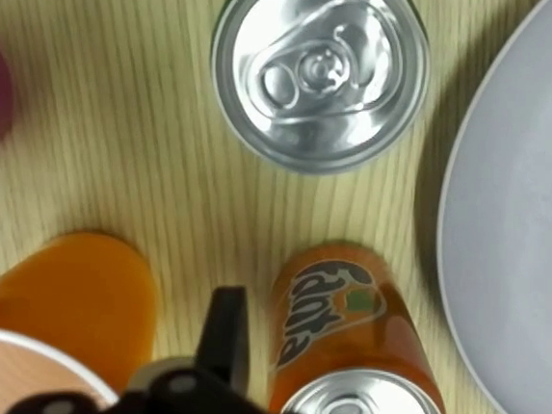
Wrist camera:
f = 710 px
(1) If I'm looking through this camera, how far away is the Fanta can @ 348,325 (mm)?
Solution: 221 millimeters
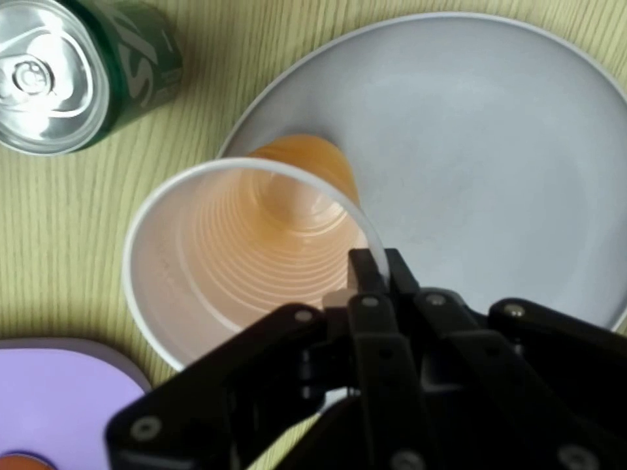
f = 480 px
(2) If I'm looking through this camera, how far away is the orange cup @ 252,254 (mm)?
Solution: 231 millimeters
